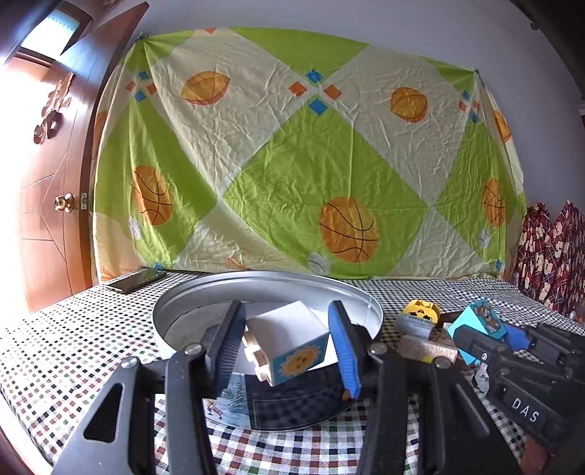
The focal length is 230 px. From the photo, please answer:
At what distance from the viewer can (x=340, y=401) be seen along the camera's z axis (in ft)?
0.493

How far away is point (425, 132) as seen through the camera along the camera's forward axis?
47.5 cm

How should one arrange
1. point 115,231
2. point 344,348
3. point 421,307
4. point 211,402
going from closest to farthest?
point 344,348
point 211,402
point 421,307
point 115,231

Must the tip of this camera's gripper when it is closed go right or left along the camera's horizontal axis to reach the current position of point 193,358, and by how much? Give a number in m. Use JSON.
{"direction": "left", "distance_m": 0.032}

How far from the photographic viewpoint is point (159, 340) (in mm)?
153

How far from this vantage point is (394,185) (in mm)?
503

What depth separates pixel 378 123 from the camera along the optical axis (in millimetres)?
476

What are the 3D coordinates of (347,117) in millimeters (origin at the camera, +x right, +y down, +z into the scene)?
(154, -332, 475)

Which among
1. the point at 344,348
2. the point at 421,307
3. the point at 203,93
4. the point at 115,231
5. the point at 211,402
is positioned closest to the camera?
the point at 344,348

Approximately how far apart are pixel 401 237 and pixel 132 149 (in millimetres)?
777

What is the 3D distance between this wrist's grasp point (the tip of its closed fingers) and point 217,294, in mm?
248

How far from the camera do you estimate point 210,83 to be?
1.491ft

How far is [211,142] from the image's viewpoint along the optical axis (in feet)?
1.593

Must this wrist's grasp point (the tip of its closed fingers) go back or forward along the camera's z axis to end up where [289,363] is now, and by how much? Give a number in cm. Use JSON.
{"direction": "back", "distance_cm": 2.2}

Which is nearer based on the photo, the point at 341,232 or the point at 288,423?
the point at 288,423

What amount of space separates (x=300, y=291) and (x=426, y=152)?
50.7 cm

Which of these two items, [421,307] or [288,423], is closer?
[288,423]

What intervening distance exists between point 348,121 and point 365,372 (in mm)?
563

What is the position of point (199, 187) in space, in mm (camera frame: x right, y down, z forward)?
(-220, -157, 521)

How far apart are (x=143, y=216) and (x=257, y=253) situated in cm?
33.1

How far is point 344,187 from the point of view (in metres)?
0.505

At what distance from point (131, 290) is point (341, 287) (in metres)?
0.424

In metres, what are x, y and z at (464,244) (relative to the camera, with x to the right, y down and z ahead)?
(0.543, -0.016, 0.522)

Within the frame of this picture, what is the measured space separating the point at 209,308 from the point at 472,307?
340 millimetres

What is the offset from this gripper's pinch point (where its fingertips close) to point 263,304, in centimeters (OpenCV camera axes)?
(-3.8, 6.0, 25.0)

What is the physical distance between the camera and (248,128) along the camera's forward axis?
48.0cm

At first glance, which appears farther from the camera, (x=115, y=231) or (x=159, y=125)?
(x=115, y=231)
